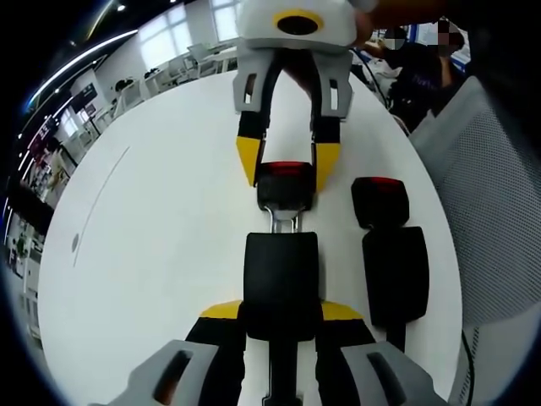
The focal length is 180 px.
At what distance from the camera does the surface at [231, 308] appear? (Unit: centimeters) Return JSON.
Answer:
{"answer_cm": 9.3}
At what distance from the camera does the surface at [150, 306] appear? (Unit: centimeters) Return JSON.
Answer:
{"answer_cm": 13.1}
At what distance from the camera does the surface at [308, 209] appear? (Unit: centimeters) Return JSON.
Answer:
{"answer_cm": 16.8}
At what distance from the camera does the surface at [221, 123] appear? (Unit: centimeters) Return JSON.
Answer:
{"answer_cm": 26.2}
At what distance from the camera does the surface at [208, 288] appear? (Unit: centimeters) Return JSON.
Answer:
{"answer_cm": 14.0}
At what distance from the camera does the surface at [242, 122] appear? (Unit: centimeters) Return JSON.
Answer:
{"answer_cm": 14.2}
